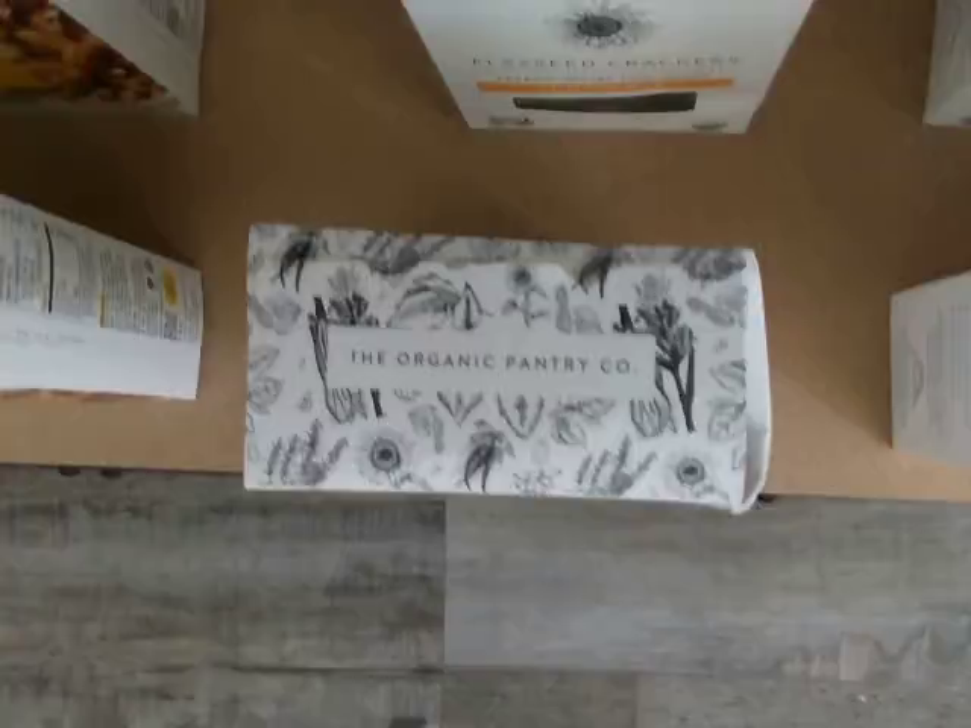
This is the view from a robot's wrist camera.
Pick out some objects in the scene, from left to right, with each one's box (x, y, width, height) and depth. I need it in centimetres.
white food box: [0, 196, 203, 203], 31.0 cm
white food box: [0, 0, 205, 114], 34.1 cm
white floral box: [246, 226, 525, 287], 21.3 cm
white food box: [405, 0, 407, 133], 31.4 cm
white food box: [891, 273, 80, 193], 33.5 cm

